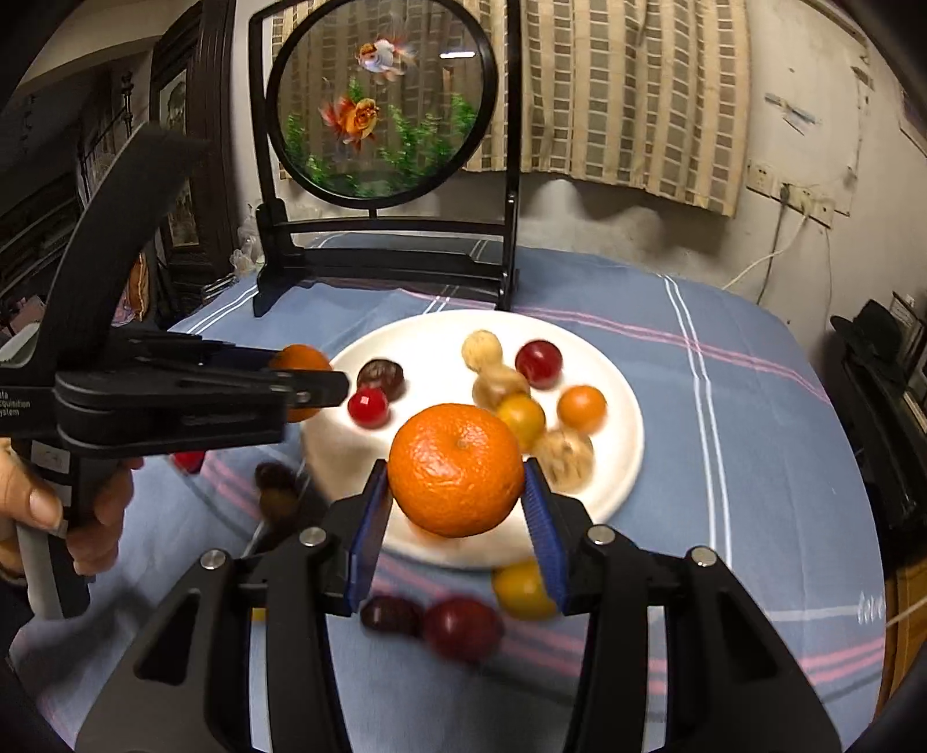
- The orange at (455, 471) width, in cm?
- about 4.1 centimetres
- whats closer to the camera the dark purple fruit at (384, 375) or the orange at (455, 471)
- the orange
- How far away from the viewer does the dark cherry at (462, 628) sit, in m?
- about 0.138 metres
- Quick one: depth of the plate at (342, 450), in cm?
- about 25.0 centimetres
